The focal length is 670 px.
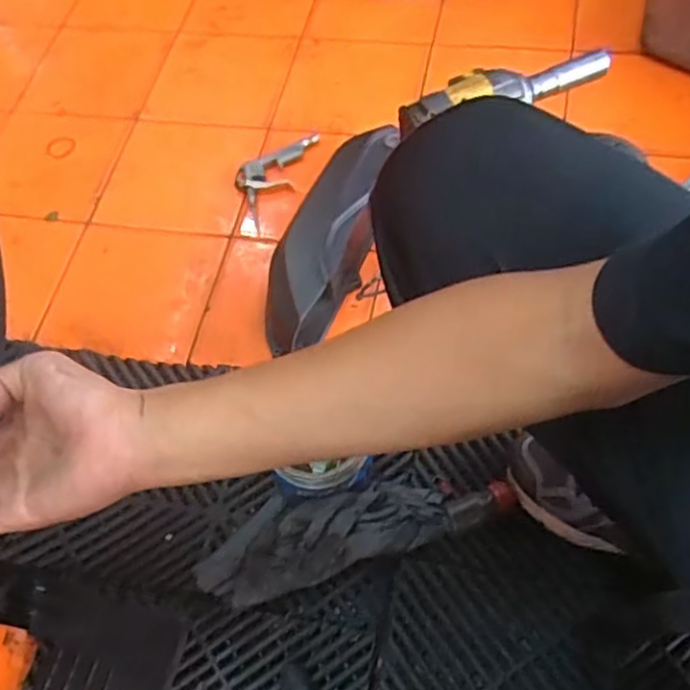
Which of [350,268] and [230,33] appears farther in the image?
[230,33]

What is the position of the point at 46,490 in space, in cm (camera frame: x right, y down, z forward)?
(-16.4, 8.4, 36.4)

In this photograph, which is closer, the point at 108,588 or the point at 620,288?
the point at 620,288

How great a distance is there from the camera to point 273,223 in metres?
0.906

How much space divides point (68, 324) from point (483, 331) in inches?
24.55

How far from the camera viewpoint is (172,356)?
786 millimetres

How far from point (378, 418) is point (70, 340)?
575 mm

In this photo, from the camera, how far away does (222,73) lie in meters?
1.028

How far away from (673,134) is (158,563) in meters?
0.883

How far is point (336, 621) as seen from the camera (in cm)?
59.6

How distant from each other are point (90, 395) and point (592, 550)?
0.476m

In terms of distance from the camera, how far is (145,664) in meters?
0.587

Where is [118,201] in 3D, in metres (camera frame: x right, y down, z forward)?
(-0.294, -0.175, 0.929)

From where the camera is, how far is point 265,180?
0.928 meters

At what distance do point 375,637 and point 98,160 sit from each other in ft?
2.390

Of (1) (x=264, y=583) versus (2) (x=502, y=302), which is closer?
(2) (x=502, y=302)

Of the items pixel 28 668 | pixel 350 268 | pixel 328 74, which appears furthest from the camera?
pixel 328 74

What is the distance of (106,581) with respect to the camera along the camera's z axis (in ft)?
2.137

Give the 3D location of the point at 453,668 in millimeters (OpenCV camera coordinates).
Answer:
(100, 299, 569)

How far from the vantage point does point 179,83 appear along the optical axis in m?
1.013

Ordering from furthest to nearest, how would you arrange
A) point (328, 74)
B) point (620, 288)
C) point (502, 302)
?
point (328, 74) → point (502, 302) → point (620, 288)

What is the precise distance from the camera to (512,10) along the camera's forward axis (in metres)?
1.117

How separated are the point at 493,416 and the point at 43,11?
3.768 ft
